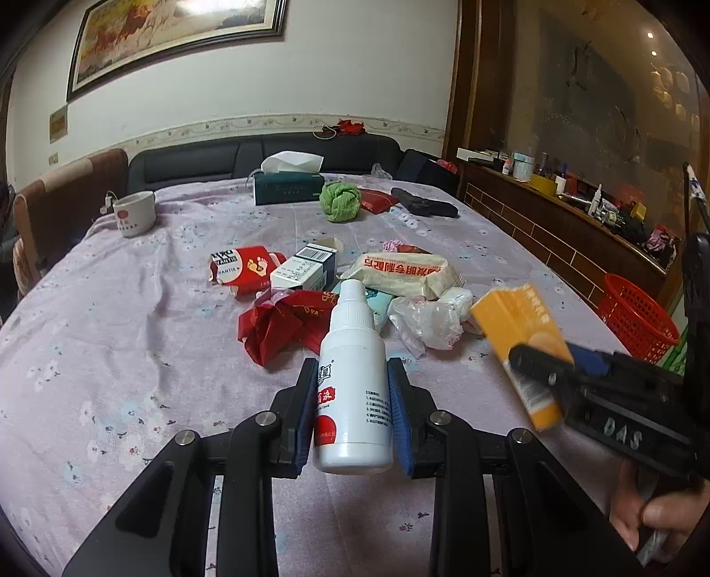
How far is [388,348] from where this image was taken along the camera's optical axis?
22.1 cm

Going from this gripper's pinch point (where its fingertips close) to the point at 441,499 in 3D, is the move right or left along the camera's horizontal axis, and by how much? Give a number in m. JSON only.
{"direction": "right", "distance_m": 0.021}

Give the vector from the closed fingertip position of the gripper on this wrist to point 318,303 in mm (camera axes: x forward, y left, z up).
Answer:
(70, 25, 29)

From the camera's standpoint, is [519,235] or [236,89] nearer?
[519,235]

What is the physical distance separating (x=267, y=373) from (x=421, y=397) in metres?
0.129

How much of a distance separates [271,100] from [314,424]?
1.854 meters

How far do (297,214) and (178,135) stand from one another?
1652mm

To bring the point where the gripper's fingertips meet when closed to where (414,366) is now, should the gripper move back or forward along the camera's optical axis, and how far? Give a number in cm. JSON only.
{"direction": "forward", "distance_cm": 7.6}

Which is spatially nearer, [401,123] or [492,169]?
[492,169]

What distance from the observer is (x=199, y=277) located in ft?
0.901

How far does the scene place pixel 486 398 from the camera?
181mm

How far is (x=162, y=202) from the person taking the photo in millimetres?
450

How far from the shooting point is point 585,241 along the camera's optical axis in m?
0.575

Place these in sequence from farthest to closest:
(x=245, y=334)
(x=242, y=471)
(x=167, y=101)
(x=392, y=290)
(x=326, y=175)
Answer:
(x=167, y=101) → (x=326, y=175) → (x=392, y=290) → (x=245, y=334) → (x=242, y=471)

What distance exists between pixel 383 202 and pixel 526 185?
641 millimetres

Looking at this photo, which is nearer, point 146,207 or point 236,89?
point 146,207

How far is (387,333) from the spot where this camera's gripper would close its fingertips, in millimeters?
108

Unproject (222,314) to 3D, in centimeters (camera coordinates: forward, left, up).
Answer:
(23.0, 12.1, -1.7)

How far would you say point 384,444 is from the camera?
8.4 cm

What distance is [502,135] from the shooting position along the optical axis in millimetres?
1158

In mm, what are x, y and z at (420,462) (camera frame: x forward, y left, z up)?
(65, -18, -47)

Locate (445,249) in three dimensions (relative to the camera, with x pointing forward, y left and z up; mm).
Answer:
(394, -139, 70)

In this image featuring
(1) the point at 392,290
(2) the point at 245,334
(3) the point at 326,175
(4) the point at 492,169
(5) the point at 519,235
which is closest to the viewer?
(2) the point at 245,334

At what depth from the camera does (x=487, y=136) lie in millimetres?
1164

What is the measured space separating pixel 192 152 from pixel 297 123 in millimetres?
679

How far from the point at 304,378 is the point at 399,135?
1.876m

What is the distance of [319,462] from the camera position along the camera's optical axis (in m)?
0.082
